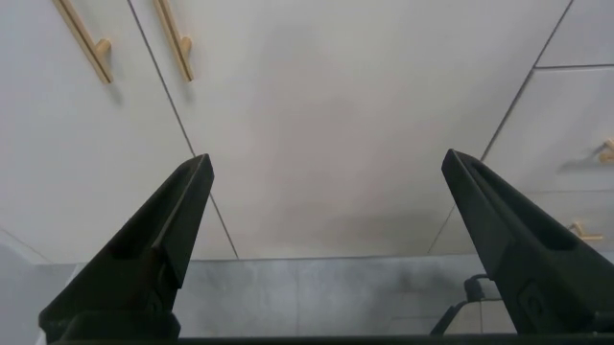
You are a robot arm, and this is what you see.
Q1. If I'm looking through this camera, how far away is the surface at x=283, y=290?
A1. 0.744 meters.

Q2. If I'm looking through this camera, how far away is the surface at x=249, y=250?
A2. 0.628 meters.

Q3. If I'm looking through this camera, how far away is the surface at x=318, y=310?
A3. 0.710 meters.

